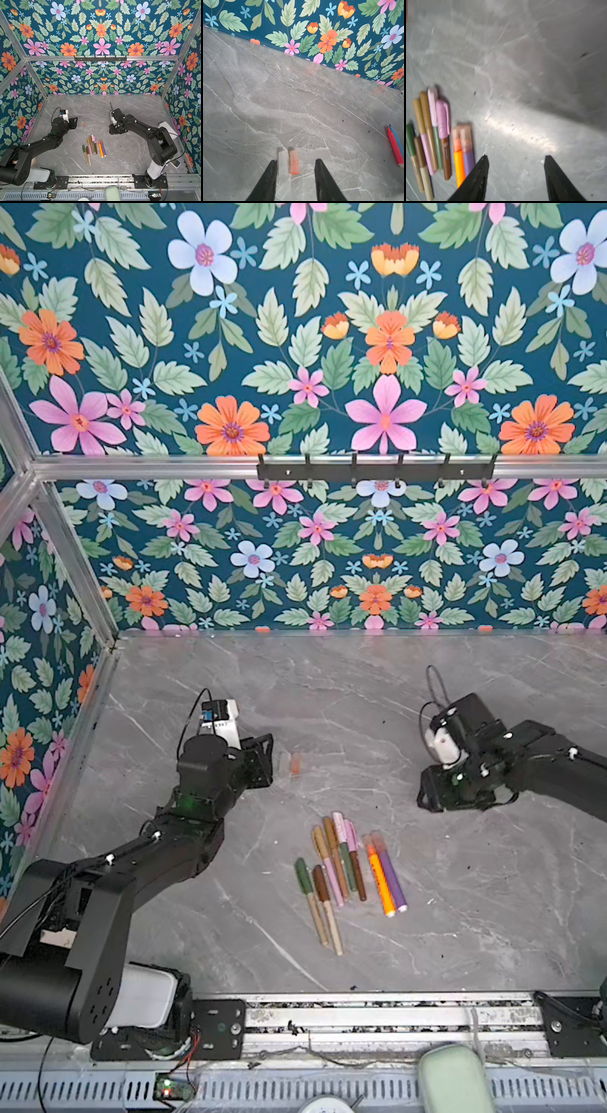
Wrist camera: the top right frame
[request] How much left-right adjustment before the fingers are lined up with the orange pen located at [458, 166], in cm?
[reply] left: 9.0cm
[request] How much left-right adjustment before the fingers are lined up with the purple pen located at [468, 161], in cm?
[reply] left: 7.2cm
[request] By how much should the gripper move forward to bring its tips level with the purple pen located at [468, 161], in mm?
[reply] 53mm
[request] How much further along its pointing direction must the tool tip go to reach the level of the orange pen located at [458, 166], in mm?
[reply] 54mm
